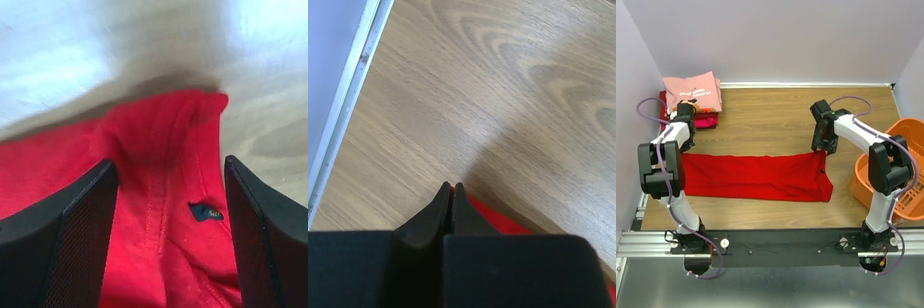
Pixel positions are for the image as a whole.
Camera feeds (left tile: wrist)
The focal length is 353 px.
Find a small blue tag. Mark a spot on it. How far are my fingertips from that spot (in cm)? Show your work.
Where the fingertips would meet: pixel (168, 164), depth ≈ 14.9 cm
Small blue tag: pixel (205, 210), depth ≈ 20.2 cm
Ahead = object depth - fingertip depth = 20.2 - 14.9 = 5.3 cm
Right of the fingertips ≈ 1.9 cm
Down from the fingertips ≈ 3.4 cm
Distance = sqrt(ahead^2 + right^2 + down^2) = sqrt(5.3^2 + 1.9^2 + 3.4^2) = 6.6 cm
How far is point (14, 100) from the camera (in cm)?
17.2
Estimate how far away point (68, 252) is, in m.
0.087
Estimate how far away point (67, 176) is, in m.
0.182
